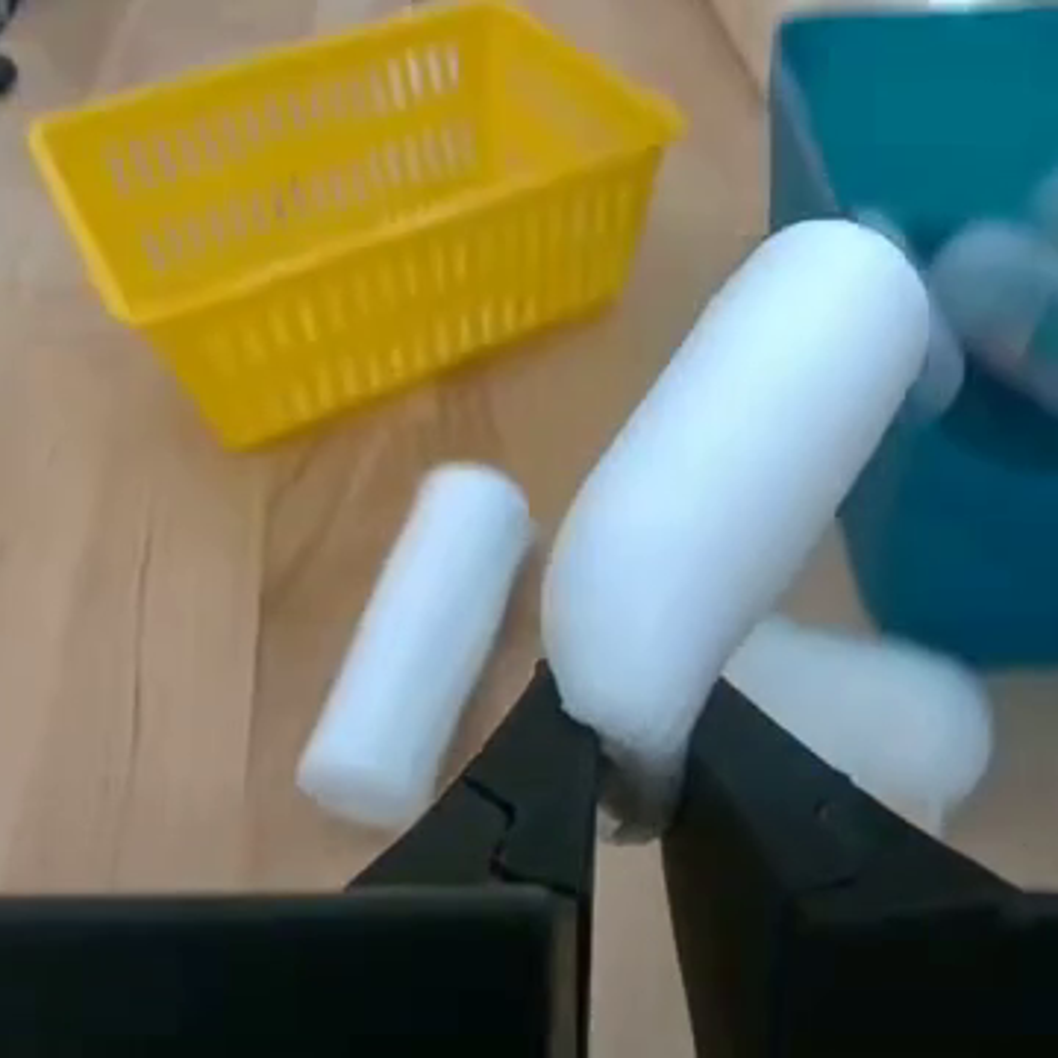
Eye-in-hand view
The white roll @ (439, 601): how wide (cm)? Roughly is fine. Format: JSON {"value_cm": 3}
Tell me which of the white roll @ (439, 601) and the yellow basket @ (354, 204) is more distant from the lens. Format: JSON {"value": "yellow basket"}
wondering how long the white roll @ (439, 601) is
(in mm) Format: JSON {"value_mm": 82}
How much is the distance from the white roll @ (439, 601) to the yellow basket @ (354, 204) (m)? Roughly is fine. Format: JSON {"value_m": 0.18}
